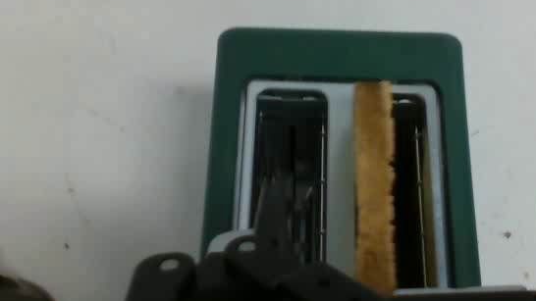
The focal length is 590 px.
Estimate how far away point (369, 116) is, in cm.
25.7
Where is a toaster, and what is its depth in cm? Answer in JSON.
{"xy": [339, 52], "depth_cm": 30.9}
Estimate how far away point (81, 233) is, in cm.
43.0
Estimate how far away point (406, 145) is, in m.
0.317
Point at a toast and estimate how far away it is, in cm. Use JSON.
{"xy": [373, 156], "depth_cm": 24.8}
